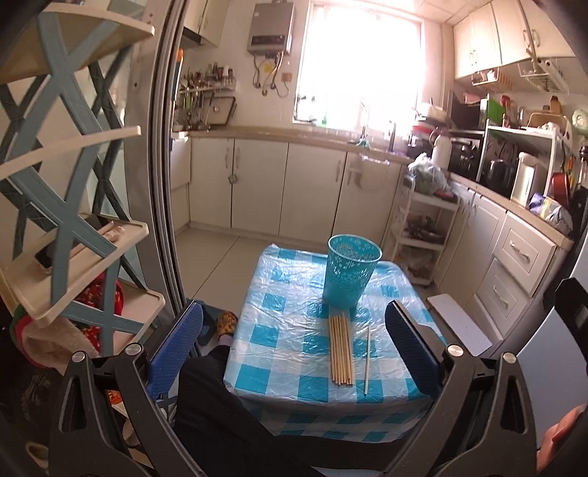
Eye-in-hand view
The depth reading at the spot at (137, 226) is 319mm.
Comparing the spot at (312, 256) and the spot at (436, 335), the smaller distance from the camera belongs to the spot at (436, 335).
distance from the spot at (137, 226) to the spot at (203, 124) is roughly 1693mm
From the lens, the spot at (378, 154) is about 1274mm away.
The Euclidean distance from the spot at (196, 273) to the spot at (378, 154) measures 1343mm.
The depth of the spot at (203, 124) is 1632mm.
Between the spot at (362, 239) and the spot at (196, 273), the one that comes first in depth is the spot at (362, 239).
